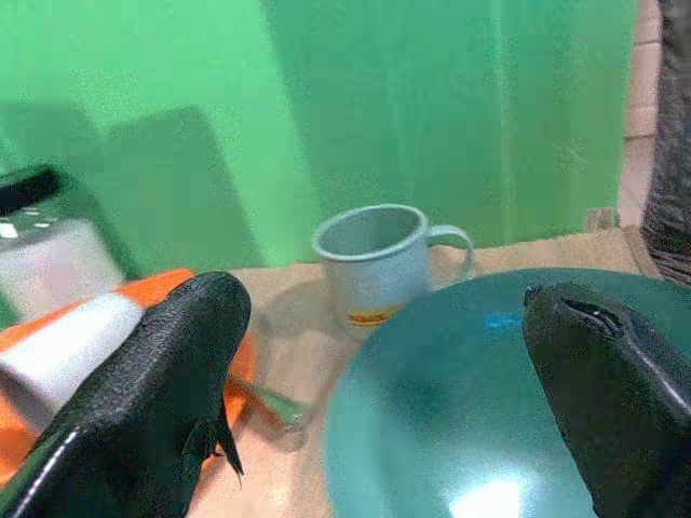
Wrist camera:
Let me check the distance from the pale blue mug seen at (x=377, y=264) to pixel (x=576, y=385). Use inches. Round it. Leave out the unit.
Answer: 9
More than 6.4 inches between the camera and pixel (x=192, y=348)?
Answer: No.
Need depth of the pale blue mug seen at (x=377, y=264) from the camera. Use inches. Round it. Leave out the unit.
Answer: 12
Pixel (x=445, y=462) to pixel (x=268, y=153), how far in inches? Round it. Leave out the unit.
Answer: 12
